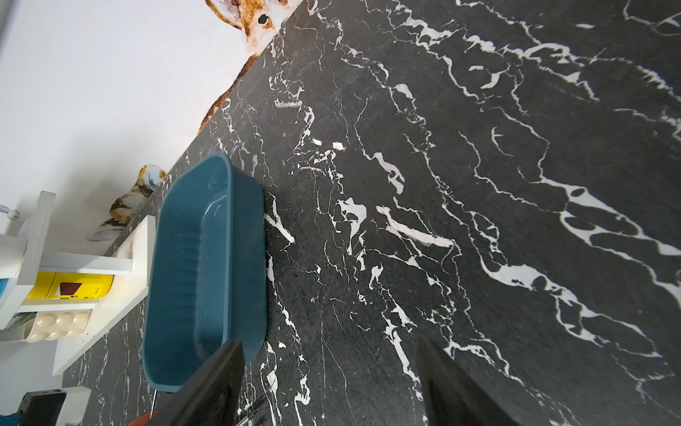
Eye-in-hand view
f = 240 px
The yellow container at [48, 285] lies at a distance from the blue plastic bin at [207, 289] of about 35.0cm.
